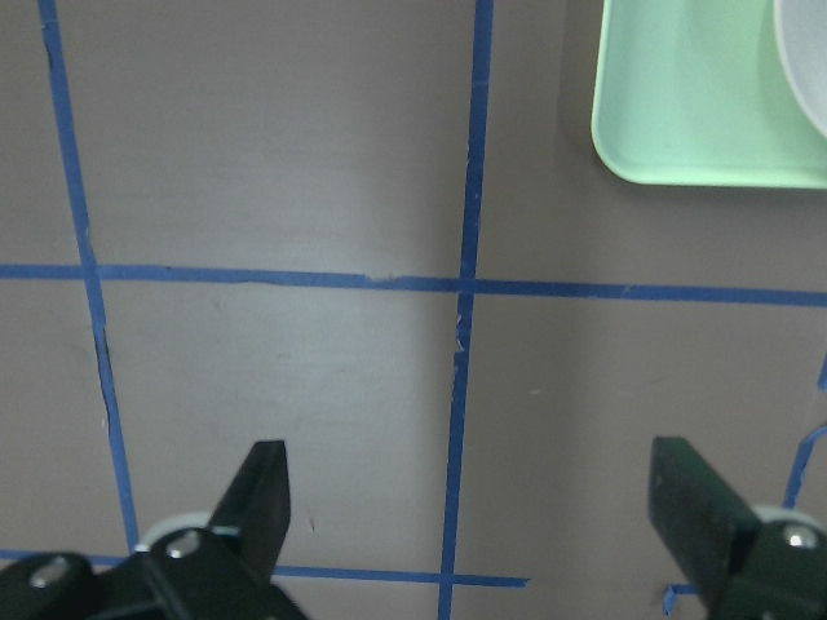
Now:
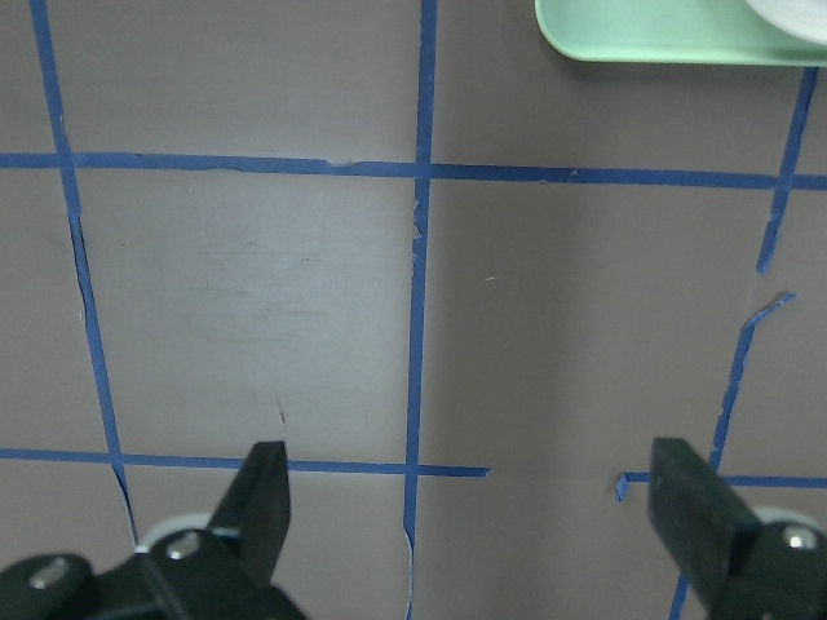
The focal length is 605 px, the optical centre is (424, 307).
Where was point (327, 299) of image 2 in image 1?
[362, 411]
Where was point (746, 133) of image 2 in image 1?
[810, 252]
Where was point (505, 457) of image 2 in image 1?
[544, 567]
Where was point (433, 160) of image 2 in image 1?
[478, 276]
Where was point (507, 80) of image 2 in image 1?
[558, 197]
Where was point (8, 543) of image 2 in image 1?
out of view
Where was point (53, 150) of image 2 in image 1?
[78, 262]
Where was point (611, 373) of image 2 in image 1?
hidden
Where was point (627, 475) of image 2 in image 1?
[674, 588]
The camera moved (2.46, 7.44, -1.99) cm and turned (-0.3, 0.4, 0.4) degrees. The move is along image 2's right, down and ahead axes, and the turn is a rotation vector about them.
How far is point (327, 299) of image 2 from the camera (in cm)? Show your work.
In image 1: (362, 411)
Lens distortion: small
Corrected for the turn = (362, 411) rotated by (0.3, -0.4, -0.4) degrees = (359, 408)
Disparity in y = 408 - 299 = 109 px
Pixels from centre = 408 - 307 = 101 px
Depth = (focal length * move down - pixels from centre * move ahead) / disparity = (605 * 7.44 - 101 * (-1.99)) / 109 = (4501.2 - (-200.99)) / 109 = 4702.19 / 109 = 43.1 cm
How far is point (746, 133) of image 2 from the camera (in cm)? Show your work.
In image 1: (810, 252)
Lens distortion: small
Corrected for the turn = (810, 252) rotated by (0.3, -0.4, -0.4) degrees = (804, 246)
Disparity in y = 246 - 133 = 113 px
Pixels from centre = 246 - 307 = -61 px
Depth = (focal length * move down - pixels from centre * move ahead) / disparity = (605 * 7.44 - (-61) * (-1.99)) / 113 = (4501.2 - 121.39) / 113 = 4379.81 / 113 = 38.8 cm
